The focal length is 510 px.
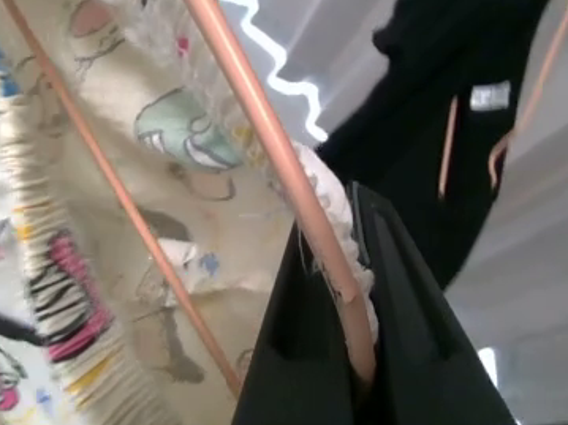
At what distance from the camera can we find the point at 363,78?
1398 mm

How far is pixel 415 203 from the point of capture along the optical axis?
486mm

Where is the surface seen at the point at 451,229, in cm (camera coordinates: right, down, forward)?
(14.1, 1.5, 42.5)

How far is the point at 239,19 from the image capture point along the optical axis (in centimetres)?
167.3

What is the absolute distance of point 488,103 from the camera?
436 millimetres

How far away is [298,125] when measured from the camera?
5.233 feet

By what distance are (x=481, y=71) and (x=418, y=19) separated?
0.20 m

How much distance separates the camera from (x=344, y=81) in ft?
4.77

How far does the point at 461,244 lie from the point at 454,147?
9.5 centimetres

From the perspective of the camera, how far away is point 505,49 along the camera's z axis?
0.44 metres

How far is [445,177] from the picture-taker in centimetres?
45.3

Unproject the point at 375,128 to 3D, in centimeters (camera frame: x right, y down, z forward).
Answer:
(11.0, -10.0, 60.5)

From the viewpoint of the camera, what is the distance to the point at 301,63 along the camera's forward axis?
63.47 inches

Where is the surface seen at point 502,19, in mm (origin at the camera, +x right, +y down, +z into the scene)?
(199, -176, 457)

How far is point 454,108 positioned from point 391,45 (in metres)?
0.21
